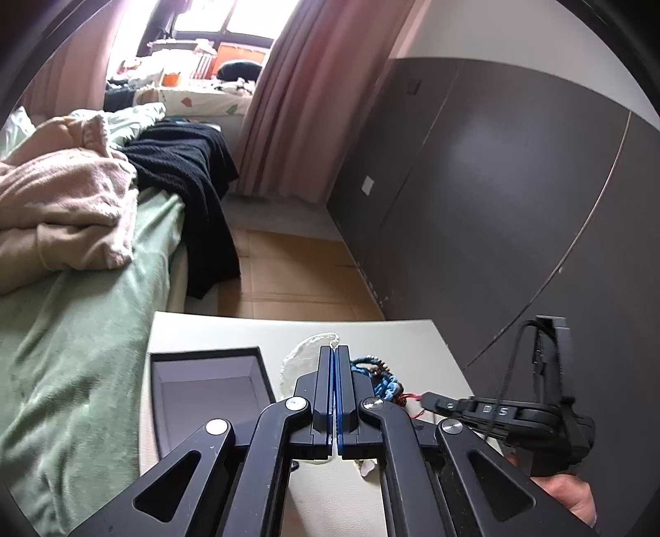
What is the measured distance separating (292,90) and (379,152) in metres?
0.591

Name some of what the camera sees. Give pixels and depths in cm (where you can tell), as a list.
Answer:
- clear plastic bag (299,355)
- white table (413,343): 37.7 cm
- beige blanket (62,207)
- blue braided bracelet (384,382)
- black garment (194,194): 52.1 cm

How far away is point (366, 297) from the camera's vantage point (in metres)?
1.161

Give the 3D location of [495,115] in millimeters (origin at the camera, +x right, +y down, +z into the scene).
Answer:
(549, -574, 572)

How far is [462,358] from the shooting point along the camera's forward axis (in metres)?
0.713

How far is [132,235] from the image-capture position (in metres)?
0.322

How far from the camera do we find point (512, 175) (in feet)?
1.840

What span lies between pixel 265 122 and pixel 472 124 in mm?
1031

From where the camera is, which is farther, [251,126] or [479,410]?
[251,126]

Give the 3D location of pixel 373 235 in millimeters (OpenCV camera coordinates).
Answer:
(202, -253, 1221)

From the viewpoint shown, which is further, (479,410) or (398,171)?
(398,171)

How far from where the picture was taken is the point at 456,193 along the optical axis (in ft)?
2.515

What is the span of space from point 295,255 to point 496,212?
0.895 m

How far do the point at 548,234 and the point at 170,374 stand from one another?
31.52 inches

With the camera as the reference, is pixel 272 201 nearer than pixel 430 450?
No

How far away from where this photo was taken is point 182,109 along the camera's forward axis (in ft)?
3.294

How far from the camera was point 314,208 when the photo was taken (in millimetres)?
1658

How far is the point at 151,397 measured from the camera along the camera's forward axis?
0.145 metres
